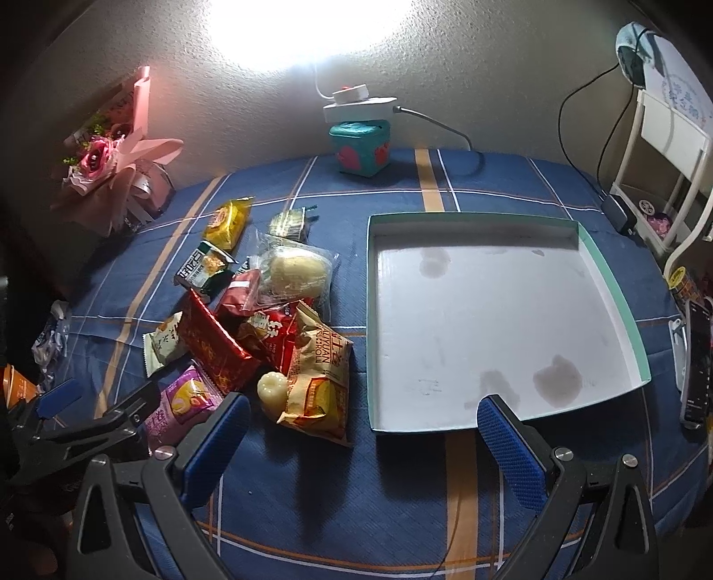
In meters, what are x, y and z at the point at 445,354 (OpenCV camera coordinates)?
(0.076, 0.037, 0.236)

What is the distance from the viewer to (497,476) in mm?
172

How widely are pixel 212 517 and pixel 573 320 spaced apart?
412 mm

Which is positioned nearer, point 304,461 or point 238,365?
point 304,461

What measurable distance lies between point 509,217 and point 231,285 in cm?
32.7

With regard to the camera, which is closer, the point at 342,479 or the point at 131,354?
the point at 342,479

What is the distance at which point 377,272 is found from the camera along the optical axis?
0.965 feet

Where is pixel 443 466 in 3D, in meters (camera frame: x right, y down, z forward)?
(0.065, 0.120, 0.185)

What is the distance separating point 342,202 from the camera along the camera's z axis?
0.375 meters

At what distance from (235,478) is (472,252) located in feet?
1.120

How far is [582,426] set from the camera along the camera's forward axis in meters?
0.176

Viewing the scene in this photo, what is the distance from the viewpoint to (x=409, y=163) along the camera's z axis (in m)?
0.425

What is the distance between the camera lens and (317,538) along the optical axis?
160 millimetres

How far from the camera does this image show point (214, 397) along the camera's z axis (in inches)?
8.59

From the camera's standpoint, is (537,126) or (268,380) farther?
(537,126)

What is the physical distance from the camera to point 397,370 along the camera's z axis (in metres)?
0.234

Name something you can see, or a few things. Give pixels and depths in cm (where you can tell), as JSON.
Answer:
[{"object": "shallow teal-rimmed box", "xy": [614, 288]}, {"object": "blue plaid cloth", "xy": [401, 473], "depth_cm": 18.7}]

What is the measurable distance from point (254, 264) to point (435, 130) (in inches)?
16.90
